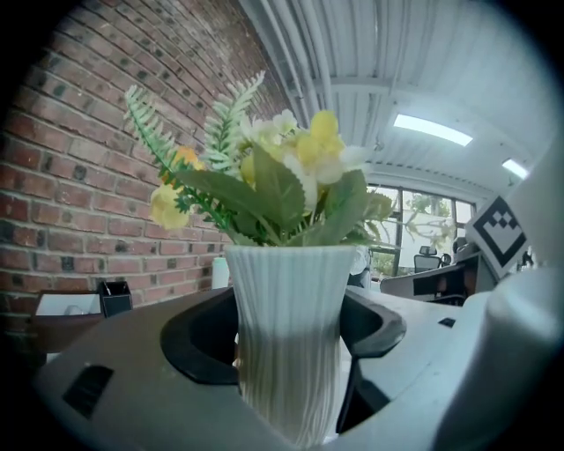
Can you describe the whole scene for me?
A wrist or hand-held camera looks past dark gripper jaws at a pale vase of artificial-looking flowers and leaves. Behind it are a red brick wall on the left, and windows and a white ceiling with bright lights on the right.

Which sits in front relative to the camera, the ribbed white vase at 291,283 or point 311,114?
the ribbed white vase at 291,283

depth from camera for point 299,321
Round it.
7 centimeters

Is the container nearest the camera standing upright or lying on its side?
Standing upright

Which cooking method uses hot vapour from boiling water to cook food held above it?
Steaming

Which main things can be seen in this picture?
Vase, flowers, leaves, gripper, brick wall, windows, office chair, ceiling lights

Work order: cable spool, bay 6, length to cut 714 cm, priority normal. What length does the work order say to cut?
The work order says to cut 714 cm.

